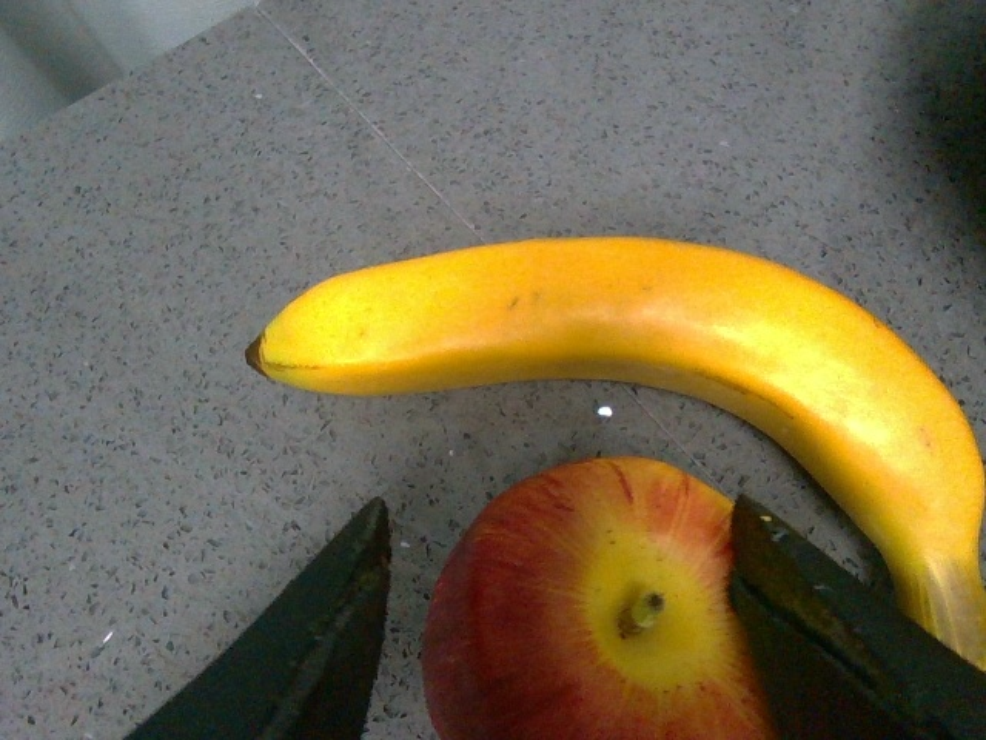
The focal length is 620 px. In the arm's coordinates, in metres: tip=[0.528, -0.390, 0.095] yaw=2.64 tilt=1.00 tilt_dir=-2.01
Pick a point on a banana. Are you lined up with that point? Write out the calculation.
Banana: pixel (717, 324)
Going straight down, the gripper lands at: (546, 509)
Error right in the picture ~ 0.041 m
Error up in the picture ~ 0.049 m
Picture right, in the arm's axes = (cos(yaw), sin(yaw)) = (cos(2.64), sin(2.64)) = (-0.877, 0.481)
Picture up, in the arm's axes = (-sin(yaw), cos(yaw)) = (-0.481, -0.877)
Move = error right * picture right + error up * picture up = 0.041 * (-0.877, 0.481) + 0.049 * (-0.481, -0.877) = (-0.060, -0.023) m
New position = tip + move = (0.528, -0.390) + (-0.060, -0.023) = (0.468, -0.413) m
Distance to move = sqrt((-0.060)**2 + (-0.023)**2) = 0.064 m
Lined up (within 0.02 m)? 0.064 >= 0.02, so no
